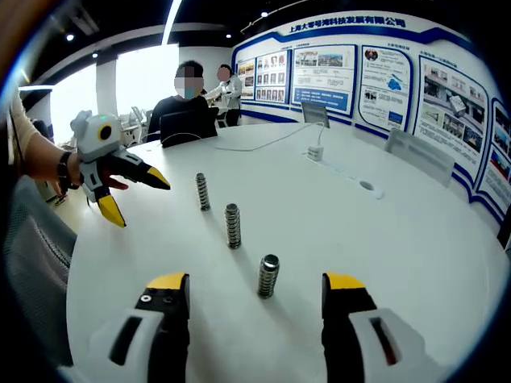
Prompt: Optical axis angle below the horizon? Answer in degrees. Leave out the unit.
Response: 32

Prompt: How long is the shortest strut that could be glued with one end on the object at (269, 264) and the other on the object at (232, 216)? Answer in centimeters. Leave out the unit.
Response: 6.1

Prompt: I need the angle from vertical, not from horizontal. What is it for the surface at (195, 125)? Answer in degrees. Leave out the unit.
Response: 11

